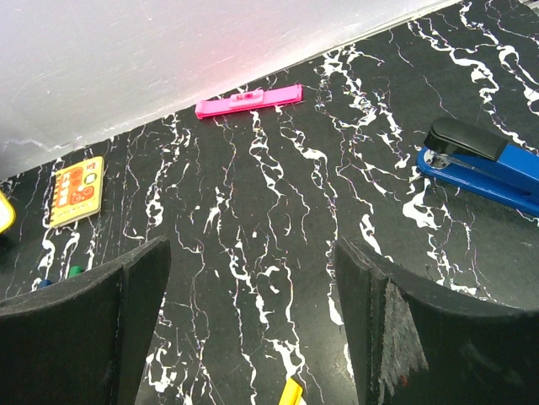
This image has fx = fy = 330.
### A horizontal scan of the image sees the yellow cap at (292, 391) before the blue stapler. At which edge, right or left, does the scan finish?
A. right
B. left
A

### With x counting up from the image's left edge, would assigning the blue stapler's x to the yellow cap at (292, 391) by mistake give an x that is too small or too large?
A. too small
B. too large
B

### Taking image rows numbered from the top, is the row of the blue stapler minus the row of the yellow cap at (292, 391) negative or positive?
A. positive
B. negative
B

